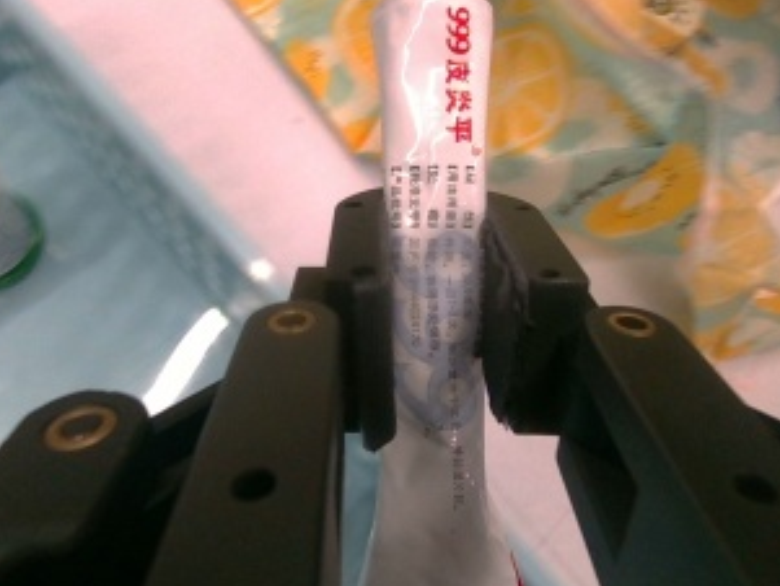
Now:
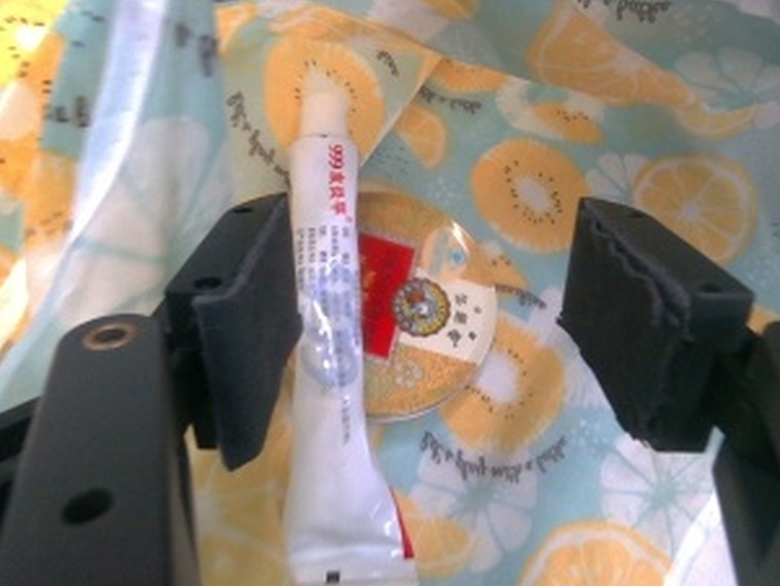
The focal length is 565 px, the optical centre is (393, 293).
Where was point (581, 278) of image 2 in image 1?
on the gripper
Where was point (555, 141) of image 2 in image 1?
out of view
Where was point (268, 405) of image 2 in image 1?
on the gripper
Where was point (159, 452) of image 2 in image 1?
on the gripper
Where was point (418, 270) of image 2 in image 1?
out of view
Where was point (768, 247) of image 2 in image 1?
out of view
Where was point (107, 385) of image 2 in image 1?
on the gripper
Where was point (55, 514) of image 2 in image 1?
on the gripper
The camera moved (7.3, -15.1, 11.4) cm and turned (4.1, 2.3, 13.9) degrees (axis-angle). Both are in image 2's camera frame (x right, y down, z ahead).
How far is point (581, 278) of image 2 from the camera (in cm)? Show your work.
Same point in image 1: it moves with the camera, so can't triangulate
Estimated depth: about 10.7 cm
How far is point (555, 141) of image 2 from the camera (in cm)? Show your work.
Same point in image 1: out of view, so can't triangulate
Estimated depth: about 22.7 cm
